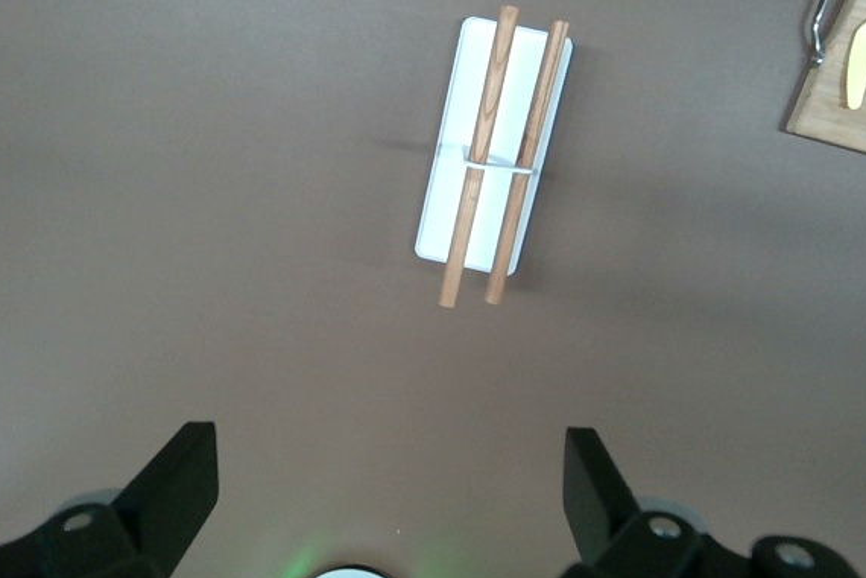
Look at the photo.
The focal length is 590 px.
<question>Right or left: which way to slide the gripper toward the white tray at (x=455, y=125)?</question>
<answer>right</answer>
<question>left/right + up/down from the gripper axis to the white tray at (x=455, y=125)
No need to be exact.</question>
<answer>1 inch to the right, 5 inches up</answer>
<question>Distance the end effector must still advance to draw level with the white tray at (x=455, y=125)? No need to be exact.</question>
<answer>17 inches</answer>
